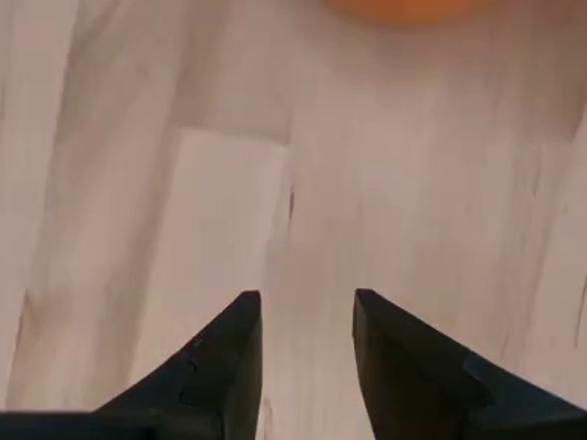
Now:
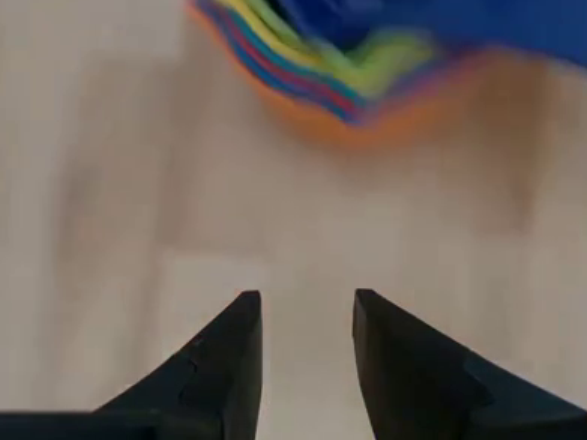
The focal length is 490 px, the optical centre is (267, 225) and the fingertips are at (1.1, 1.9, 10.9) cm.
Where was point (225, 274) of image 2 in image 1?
[244, 164]
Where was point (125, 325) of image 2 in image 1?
[132, 214]
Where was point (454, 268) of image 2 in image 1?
[490, 183]
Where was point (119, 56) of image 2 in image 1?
out of view
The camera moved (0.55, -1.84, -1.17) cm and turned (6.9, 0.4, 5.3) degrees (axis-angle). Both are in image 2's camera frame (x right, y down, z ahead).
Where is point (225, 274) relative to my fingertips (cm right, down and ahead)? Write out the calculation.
Match in image 1: (244, 164)
Lens distortion: small
With the camera's turn undone = (244, 164) rotated by (-6.9, -0.4, -5.3) degrees = (238, 226)
Parallax in y = 226 − 274 = -48 px
Pixels from centre = 226 − 225 = 1 px
Depth = (focal length × move down − pixels from centre × move ahead) / parallax = (490 × (-1.84) − 1 × (-1.17)) / (-48) = (-901.6 − (-1.17)) / (-48) = -900.43 / (-48) = 18.8 cm
Right of the camera = (x − centre x) × depth / focal length = (225 − 267) × 18.8 / 490 = -1.6 cm
Down from the camera = (y − centre y) × depth / focal length = (274 − 225) × 18.8 / 490 = 1.9 cm
Offset = (right, down, depth) − fingertips = (-1.6, 1.9, 18.8) − (1.1, 1.9, 10.9) = (-2.7, 0.0, 7.9) cm
Between the fingers? no
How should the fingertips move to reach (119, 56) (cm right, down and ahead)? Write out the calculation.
Match in image 1: out of view, so can't triangulate
Depth ≈ 20.8 cm
Right of the camera = (x − centre x) × depth / focal length = (119 − 267) × 20.8 / 490 = -6.3 cm
Down from the camera = (y − centre y) × depth / focal length = (56 − 225) × 20.8 / 490 = -7.2 cm
Offset = (right, down, depth) − fingertips = (-6.3, -7.2, 20.8) − (1.1, 1.9, 10.9) = (-7.4, -9.1, 9.9) cm
Between the fingers? no
